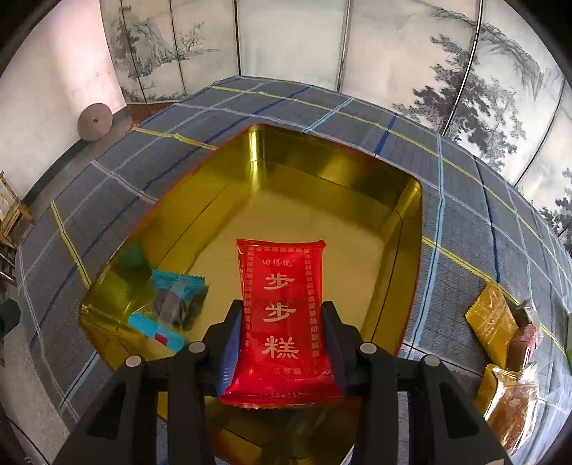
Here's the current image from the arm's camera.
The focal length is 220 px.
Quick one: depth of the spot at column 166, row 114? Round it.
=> 13 inches
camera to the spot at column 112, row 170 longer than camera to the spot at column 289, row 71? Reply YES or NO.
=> NO
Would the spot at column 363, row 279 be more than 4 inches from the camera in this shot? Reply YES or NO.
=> YES
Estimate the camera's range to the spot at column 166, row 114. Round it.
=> 13 inches
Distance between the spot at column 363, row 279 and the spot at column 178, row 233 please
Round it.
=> 6 inches
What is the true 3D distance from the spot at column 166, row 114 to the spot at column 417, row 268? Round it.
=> 19 inches
